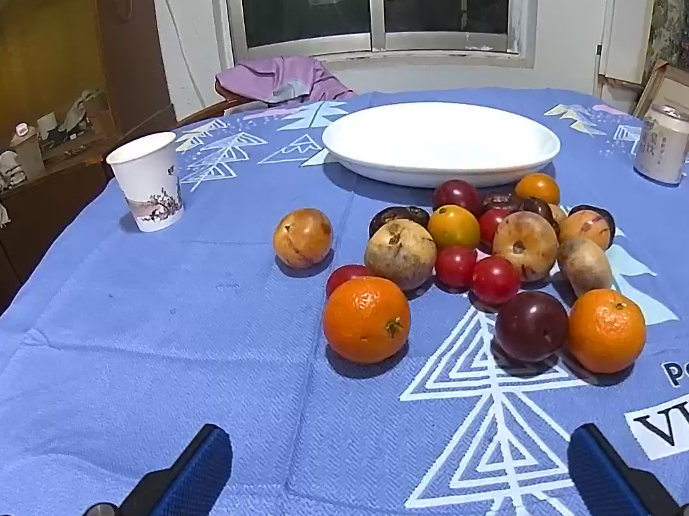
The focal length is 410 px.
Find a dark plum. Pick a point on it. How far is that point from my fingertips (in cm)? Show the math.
Where the fingertips would meet: at (397, 421), depth: about 13.1 cm
Dark plum: at (531, 325), depth: about 20.0 cm
Forward = object depth - fingertip depth = 20.0 - 13.1 = 6.9 cm
Right of the fingertips: about 6.7 cm
Down from the fingertips: about -2.9 cm
Distance = sqrt(forward^2 + right^2 + down^2) = sqrt(6.9^2 + 6.7^2 + (-2.9)^2) = 10.0 cm
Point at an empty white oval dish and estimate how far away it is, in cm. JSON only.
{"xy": [439, 141], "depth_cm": 46.4}
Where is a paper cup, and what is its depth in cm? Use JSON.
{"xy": [146, 181], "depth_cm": 31.3}
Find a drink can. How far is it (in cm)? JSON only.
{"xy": [663, 143], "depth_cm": 37.5}
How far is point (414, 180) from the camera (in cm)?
34.0
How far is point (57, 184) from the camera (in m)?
0.83
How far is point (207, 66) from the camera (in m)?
1.19
